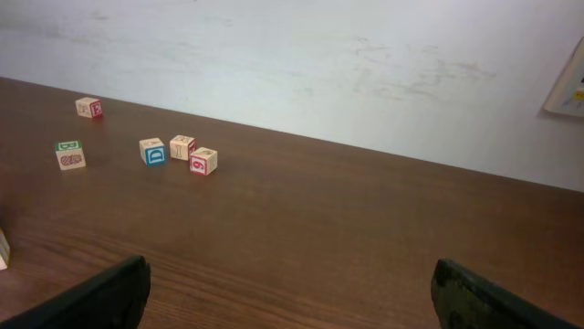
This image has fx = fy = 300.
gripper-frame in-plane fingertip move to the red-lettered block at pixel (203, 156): left 13.1cm, then down 10.5cm
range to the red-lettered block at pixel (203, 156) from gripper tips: 37.8cm
